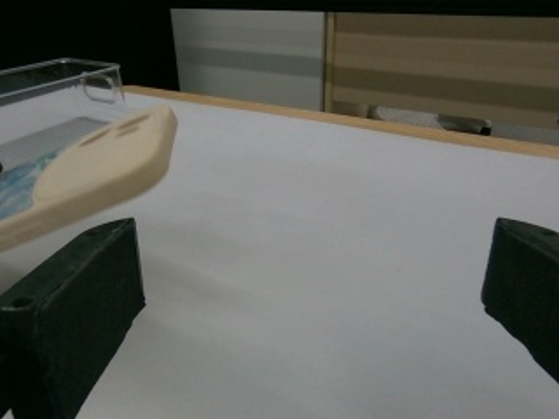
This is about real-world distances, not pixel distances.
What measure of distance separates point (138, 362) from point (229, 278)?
69 mm

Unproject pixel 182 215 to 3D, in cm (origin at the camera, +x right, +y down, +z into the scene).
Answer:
(-7.4, 0.5, 29.2)

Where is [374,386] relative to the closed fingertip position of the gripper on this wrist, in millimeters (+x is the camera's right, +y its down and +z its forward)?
(33, 72, 54)

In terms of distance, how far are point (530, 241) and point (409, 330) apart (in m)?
0.125

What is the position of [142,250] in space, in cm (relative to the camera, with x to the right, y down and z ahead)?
(-9.2, 2.8, 25.6)

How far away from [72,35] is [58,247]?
130.2 cm

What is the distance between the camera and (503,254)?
88mm

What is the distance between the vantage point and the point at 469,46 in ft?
4.067

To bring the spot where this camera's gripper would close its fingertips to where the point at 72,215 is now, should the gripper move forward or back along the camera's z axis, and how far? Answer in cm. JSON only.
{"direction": "forward", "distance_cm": 2.7}

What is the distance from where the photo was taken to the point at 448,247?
24.9 centimetres

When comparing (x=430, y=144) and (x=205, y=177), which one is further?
(x=430, y=144)

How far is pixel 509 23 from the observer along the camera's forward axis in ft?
3.798

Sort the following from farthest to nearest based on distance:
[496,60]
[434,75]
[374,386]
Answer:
[434,75]
[496,60]
[374,386]

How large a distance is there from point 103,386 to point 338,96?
1512 millimetres

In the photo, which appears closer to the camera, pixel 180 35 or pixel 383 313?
pixel 383 313

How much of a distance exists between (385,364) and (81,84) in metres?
0.392

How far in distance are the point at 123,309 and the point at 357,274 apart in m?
0.170

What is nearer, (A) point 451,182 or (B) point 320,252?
(B) point 320,252

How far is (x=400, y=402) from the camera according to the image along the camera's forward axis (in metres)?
0.160

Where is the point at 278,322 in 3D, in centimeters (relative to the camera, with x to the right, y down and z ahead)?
(0.0, 5.9, 20.0)

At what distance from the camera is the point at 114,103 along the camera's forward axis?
17.17 inches

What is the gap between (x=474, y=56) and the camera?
124.9 centimetres

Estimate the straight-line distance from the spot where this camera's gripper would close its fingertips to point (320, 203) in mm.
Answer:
190

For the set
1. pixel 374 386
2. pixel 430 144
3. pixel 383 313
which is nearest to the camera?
pixel 374 386

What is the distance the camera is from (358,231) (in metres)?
0.267

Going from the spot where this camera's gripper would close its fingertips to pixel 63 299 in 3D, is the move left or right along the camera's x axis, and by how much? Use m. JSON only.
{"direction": "left", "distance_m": 0.044}

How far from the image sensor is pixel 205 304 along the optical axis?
21.3 cm
